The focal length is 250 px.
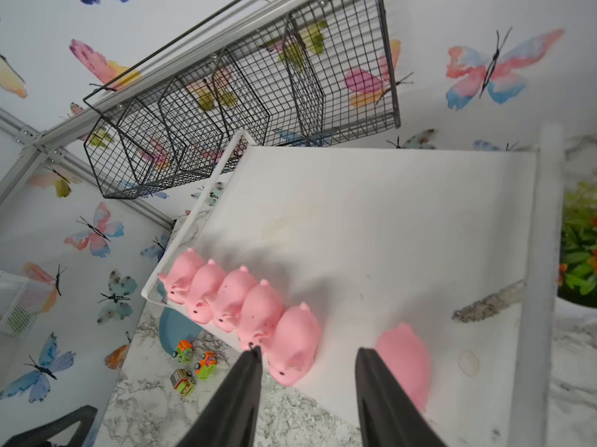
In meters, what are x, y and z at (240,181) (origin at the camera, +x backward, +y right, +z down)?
(-0.302, -0.069, -0.047)

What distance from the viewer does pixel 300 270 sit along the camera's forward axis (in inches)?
8.35

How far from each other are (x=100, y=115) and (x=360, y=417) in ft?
2.148

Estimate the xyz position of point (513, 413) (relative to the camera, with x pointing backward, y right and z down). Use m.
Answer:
(-0.108, 0.092, 0.076)

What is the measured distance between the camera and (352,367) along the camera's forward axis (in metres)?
0.164

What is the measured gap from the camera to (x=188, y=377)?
58.7cm

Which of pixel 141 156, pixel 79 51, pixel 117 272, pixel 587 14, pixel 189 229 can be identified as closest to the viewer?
pixel 189 229

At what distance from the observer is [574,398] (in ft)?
1.102

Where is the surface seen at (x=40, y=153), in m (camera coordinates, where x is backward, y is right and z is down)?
(-0.639, -0.646, -0.164)

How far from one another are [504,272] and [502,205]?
0.143ft

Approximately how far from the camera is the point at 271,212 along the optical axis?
0.845 ft

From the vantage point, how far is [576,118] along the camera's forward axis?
43.0cm

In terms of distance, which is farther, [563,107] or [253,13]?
[563,107]

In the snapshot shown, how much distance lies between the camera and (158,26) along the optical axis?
40.3 centimetres

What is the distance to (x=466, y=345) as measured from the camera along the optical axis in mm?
143

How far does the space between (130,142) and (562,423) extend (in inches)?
35.42

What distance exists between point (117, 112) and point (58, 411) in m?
0.705

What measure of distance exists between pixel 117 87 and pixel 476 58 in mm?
631

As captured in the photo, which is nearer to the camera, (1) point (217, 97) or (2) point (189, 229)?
(2) point (189, 229)

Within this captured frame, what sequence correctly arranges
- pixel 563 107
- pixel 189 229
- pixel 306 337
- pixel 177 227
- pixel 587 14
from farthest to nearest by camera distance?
pixel 177 227 > pixel 563 107 > pixel 587 14 > pixel 189 229 > pixel 306 337

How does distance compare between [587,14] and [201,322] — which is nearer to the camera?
[201,322]

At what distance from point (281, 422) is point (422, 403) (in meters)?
0.440

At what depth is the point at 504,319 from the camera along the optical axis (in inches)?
5.56
